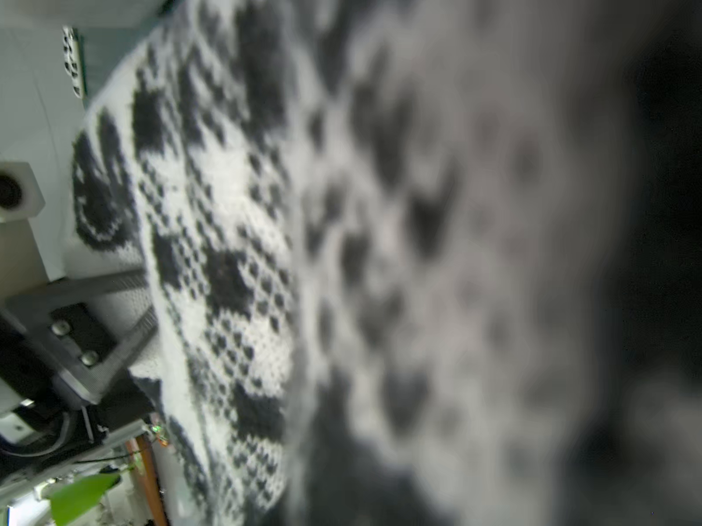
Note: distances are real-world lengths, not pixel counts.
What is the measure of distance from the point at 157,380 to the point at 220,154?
15.4cm

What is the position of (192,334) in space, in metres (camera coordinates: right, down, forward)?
(-0.066, 0.028, 0.130)

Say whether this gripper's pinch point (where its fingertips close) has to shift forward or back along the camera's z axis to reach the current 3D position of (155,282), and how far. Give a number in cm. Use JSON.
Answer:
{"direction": "forward", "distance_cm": 3.9}

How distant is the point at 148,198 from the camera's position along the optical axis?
0.117m

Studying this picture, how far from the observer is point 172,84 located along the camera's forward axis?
88 millimetres

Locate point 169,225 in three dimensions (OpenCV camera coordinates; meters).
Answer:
(-0.064, -0.013, 0.110)

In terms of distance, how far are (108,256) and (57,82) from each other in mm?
537

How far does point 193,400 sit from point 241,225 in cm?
10.4

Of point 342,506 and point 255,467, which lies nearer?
point 342,506

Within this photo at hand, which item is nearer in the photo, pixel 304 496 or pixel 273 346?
pixel 304 496

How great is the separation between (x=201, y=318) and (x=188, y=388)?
53mm

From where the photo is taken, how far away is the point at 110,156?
13.5 cm

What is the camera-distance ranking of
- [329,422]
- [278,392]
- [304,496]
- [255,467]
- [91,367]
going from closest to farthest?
[304,496], [329,422], [278,392], [255,467], [91,367]

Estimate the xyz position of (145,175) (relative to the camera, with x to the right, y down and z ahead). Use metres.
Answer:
(-0.075, -0.030, 0.113)

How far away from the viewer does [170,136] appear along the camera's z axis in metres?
0.093

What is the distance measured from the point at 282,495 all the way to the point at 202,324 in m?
0.067

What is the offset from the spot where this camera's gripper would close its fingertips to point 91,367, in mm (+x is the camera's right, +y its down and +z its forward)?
(-147, 0, 70)

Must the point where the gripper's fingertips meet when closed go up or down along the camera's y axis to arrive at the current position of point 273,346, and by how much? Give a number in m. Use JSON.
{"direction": "up", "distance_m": 0.024}

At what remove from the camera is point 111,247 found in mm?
161

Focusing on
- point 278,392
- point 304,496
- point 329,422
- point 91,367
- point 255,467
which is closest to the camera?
point 304,496

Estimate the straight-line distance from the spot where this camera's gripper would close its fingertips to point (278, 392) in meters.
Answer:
0.040

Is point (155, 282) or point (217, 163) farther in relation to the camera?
point (155, 282)

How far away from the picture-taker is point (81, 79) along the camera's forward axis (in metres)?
0.445

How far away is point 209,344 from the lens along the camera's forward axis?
124 mm

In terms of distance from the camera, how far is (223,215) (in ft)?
0.302

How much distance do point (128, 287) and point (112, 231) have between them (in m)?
0.032

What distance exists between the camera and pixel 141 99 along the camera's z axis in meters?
0.104
